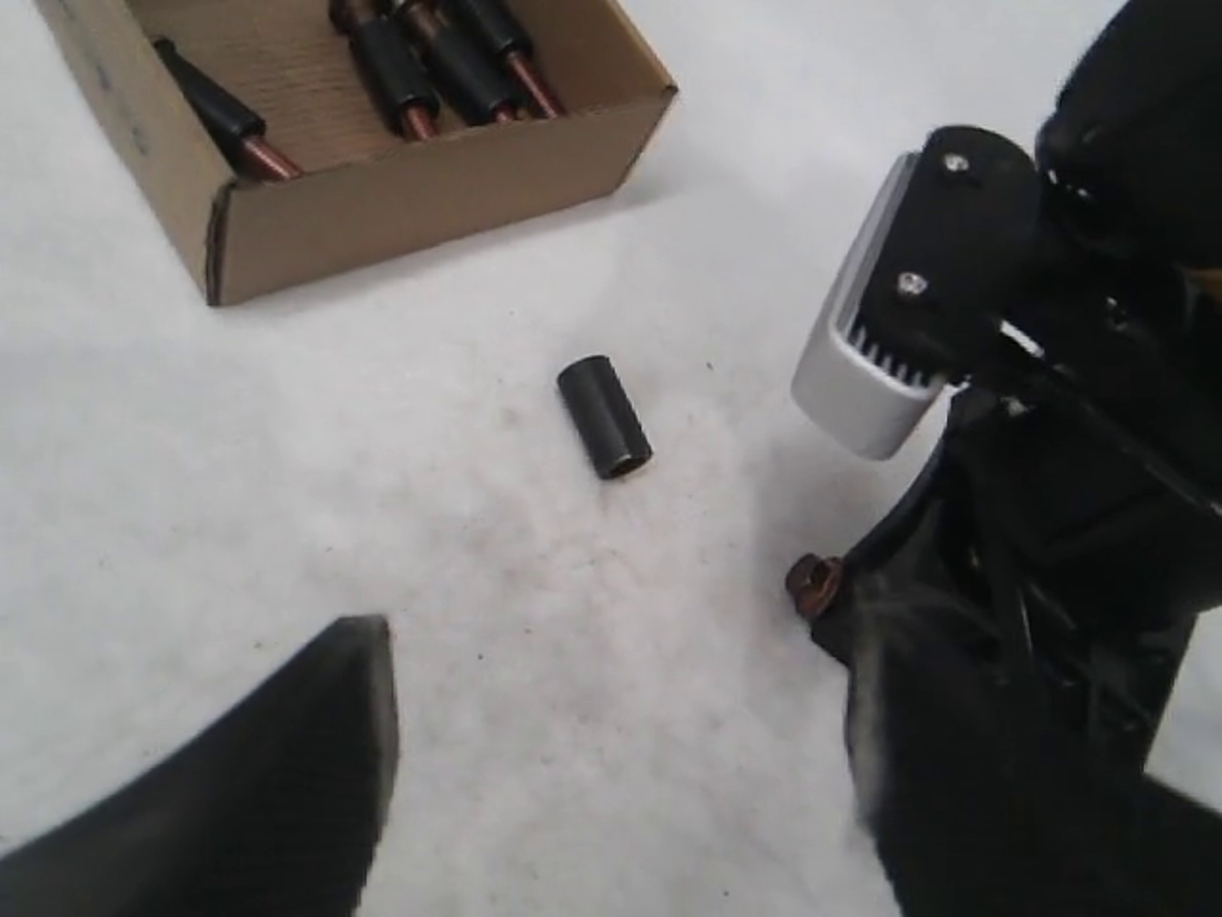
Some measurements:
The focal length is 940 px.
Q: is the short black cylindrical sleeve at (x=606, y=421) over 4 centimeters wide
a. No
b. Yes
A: a. No
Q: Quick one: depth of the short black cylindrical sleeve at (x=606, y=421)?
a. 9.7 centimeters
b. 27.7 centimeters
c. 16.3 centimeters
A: b. 27.7 centimeters
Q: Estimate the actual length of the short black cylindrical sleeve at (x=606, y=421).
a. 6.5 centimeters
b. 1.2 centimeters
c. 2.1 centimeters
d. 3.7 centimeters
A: d. 3.7 centimeters
